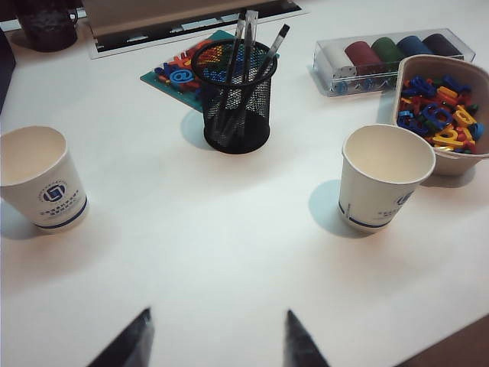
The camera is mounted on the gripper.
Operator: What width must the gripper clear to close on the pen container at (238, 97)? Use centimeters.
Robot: About 7.5 cm
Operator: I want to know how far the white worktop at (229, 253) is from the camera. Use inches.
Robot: About 13.0 in
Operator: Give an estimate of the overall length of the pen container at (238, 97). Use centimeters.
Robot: About 10.6 cm
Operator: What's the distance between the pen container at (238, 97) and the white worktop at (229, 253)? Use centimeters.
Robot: About 15.5 cm
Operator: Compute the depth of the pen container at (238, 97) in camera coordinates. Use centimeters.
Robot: About 35.0 cm
